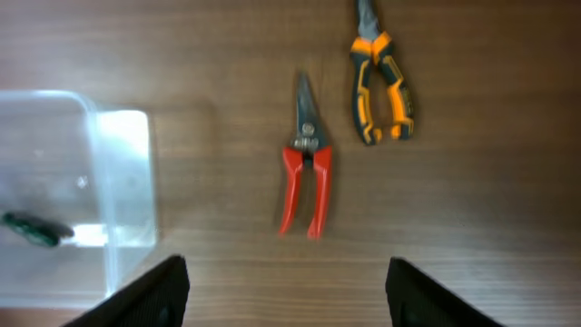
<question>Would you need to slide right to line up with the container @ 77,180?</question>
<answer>No</answer>
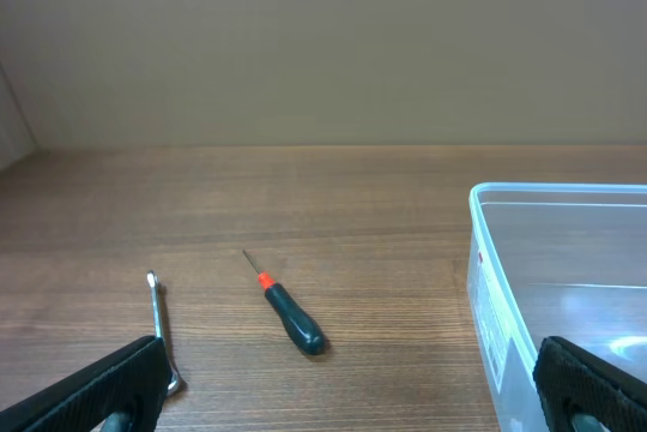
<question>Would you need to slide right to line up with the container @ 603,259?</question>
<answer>Yes</answer>
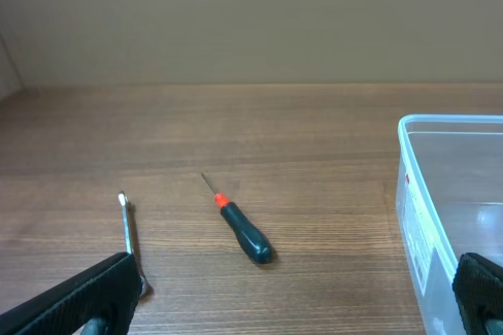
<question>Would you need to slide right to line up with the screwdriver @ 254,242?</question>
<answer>No</answer>
